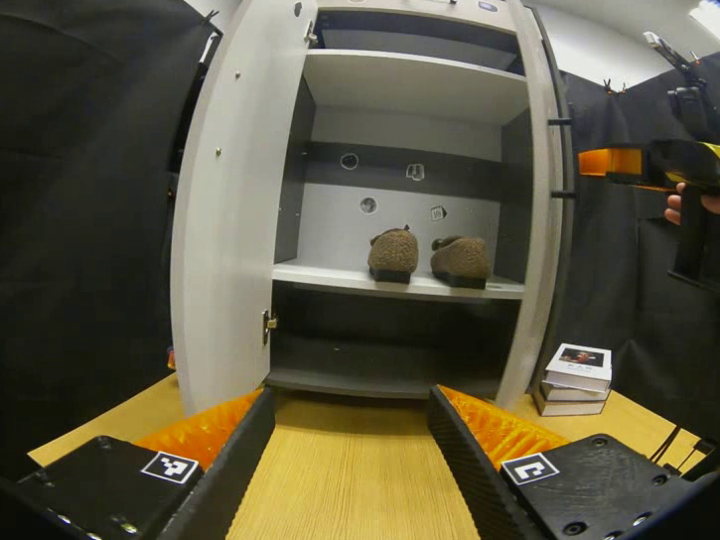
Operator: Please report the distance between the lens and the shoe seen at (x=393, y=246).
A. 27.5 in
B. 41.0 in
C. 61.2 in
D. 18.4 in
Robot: D.
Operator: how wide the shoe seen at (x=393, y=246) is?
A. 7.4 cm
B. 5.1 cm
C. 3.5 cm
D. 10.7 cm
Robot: A.
